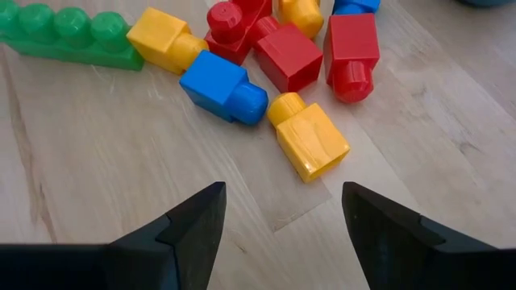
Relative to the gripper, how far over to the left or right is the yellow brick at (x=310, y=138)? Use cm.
2 right

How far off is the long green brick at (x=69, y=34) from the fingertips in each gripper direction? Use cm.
16 left, then 7 up, then 13 forward

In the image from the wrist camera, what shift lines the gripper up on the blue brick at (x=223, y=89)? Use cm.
4 left, then 3 up

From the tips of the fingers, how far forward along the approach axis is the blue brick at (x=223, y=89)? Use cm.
8

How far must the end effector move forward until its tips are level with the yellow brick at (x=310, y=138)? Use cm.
6

